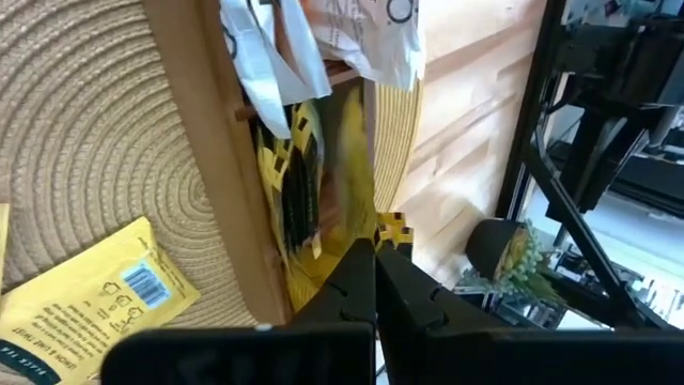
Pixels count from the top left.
Depth estimate for the spot at <415, 57>, please. (Unit: cm) Reply in plain English.
12.4 centimetres or so.
Depth estimate for the loose yellow sachet at <80, 304>, please. (Unit: cm) Reply in plain English.
15.4 centimetres or so.
Depth estimate for the spot at <498, 184>, please. (Unit: cm) Reply in plain English.
53.7 centimetres or so.
